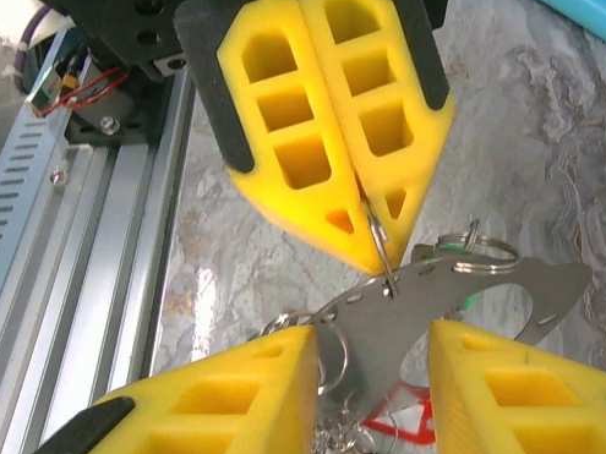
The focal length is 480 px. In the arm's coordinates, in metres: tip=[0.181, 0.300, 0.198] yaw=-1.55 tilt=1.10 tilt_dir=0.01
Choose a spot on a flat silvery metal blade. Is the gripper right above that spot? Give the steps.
Flat silvery metal blade: pixel (399, 324)
Going straight down, the gripper lands at: (372, 391)
Error right in the image ≈ 0.007 m
Error up in the image ≈ 0.011 m
Image right, in the arm's axes = (cos(yaw), sin(yaw)) = (cos(-1.55), sin(-1.55)) = (0.021, -1.000)
Image up, in the arm's axes = (-sin(yaw), cos(yaw)) = (1.000, 0.021)
Move = error right × image right + error up × image up = 0.007 × (0.021, -1.000) + 0.011 × (1.000, 0.021) = (0.011, -0.007) m
New position = tip + move = (0.181, 0.300) + (0.011, -0.007) = (0.192, 0.293) m
Length of the move = √(0.011² + (-0.007)²) = 0.013 m
Lined up (within 0.02 m)? 0.013 < 0.02, so yes
